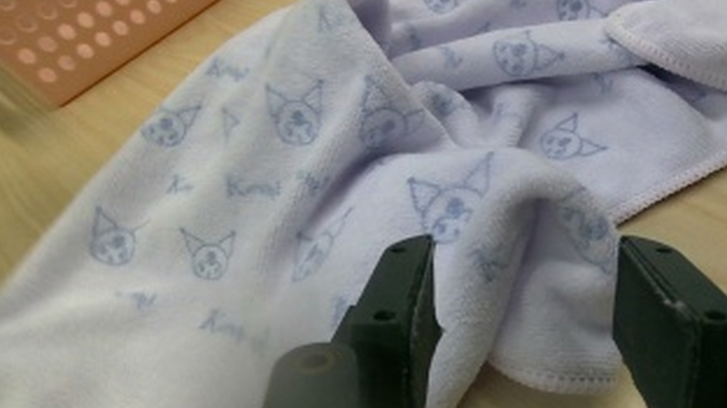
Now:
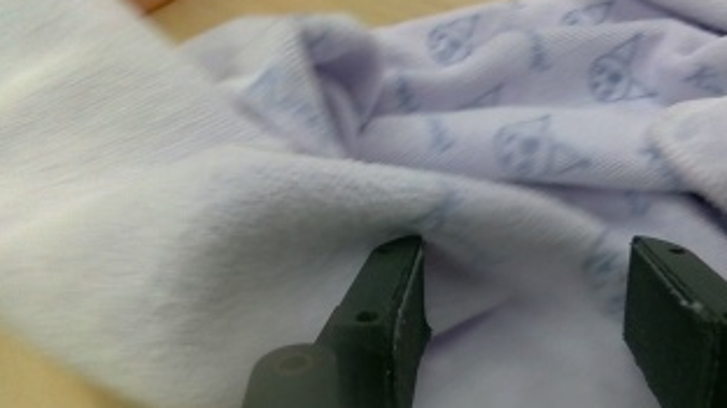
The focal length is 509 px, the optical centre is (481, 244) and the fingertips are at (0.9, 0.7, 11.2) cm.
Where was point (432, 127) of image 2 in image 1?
[443, 51]
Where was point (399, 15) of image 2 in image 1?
out of view
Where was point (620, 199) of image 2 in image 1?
[592, 81]
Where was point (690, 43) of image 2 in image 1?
out of view
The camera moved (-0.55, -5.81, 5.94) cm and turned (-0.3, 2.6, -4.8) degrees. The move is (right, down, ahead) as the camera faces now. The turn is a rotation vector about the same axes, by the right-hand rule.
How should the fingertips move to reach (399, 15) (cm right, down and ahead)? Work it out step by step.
In image 1: out of view, so can't triangulate
Depth ≈ 29.3 cm
Right of the camera = (x - centre x) × depth / focal length = (399 - 481) × 29.3 / 509 = -4.7 cm
Down from the camera = (y - centre y) × depth / focal length = (15 - 244) × 29.3 / 509 = -13.2 cm
From the fingertips = (right, down, depth) - fingertips = (-4.7, -13.2, 29.3) - (0.9, 0.7, 11.2) = (-5.6, -13.9, 18.1) cm
Between the fingers? no
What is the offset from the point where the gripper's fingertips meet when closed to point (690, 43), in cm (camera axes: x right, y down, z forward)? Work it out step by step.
In image 1: out of view, so can't triangulate
Depth ≈ 19.5 cm
Right of the camera = (x - centre x) × depth / focal length = (690 - 481) × 19.5 / 509 = 8.0 cm
Down from the camera = (y - centre y) × depth / focal length = (43 - 244) × 19.5 / 509 = -7.7 cm
From the fingertips = (right, down, depth) - fingertips = (8.0, -7.7, 19.5) - (0.9, 0.7, 11.2) = (7.1, -8.4, 8.3) cm
Between the fingers? no
